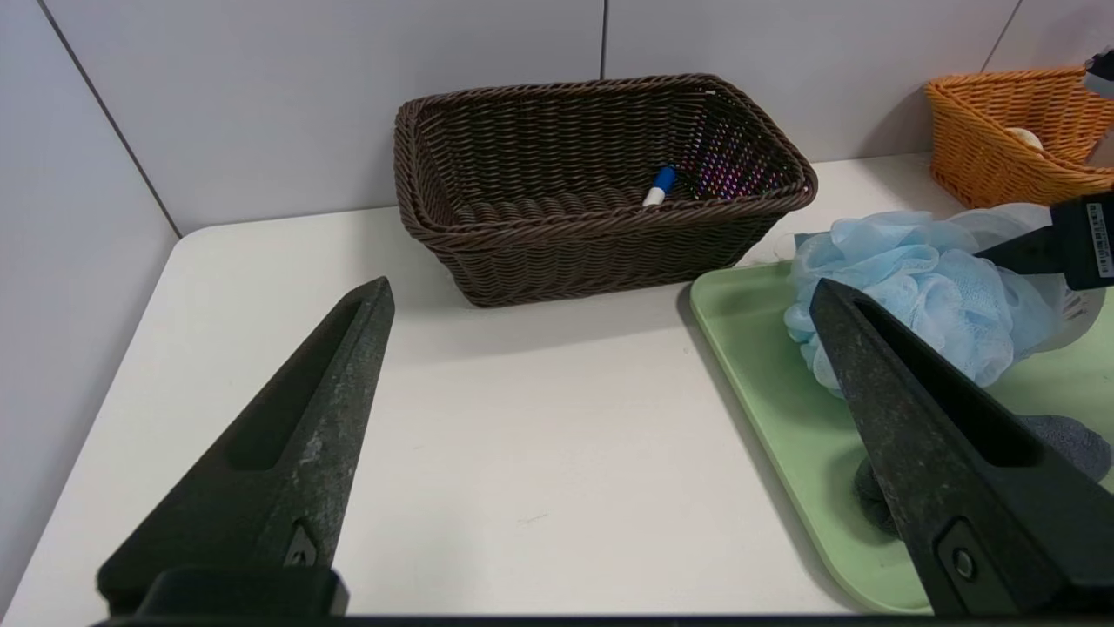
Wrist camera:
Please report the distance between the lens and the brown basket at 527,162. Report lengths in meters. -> Maybe 0.523 meters.
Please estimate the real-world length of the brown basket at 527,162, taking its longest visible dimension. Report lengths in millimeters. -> Looks like 290 millimeters.
